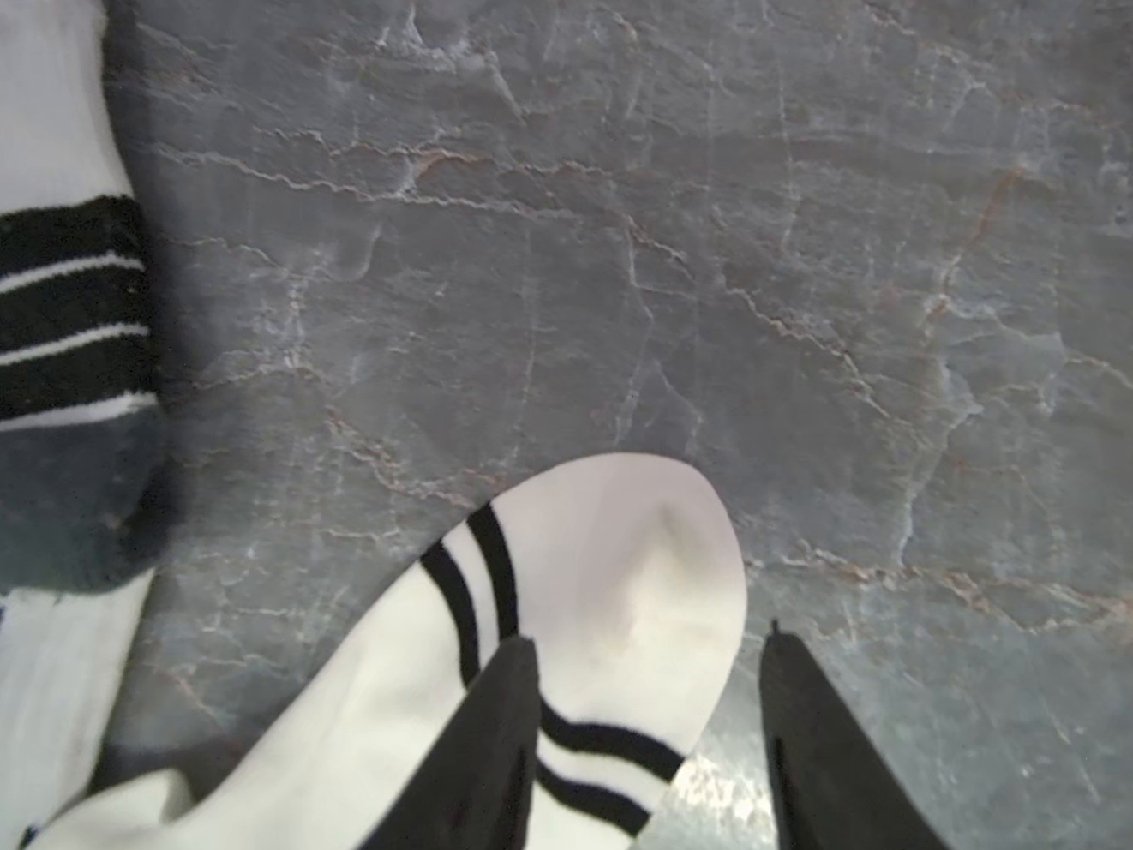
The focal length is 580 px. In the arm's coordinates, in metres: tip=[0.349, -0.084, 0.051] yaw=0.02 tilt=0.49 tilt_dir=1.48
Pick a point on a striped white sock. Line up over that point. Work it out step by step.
Striped white sock: pixel (611, 568)
Spot straight below the gripper: (629, 583)
Offset right in the picture: about -0.004 m
Offset up in the picture: about 0.003 m
Picture right, in the arm's axes = (cos(yaw), sin(yaw)) = (cos(0.02), sin(0.02)) = (1.000, 0.020)
Picture up, in the arm's axes = (-sin(yaw), cos(yaw)) = (-0.020, 1.000)
Move = offset right * picture right + offset up * picture up = -0.004 * (1.000, 0.020) + 0.003 * (-0.020, 1.000) = (-0.004, 0.003) m
Target = tip + move = (0.349, -0.084) + (-0.004, 0.003) = (0.345, -0.081) m
Distance to move = sqrt((-0.004)^2 + 0.003^2) = 0.005 m
Lined up to begin with (within 0.02 m)? 0.005 < 0.02, so yes
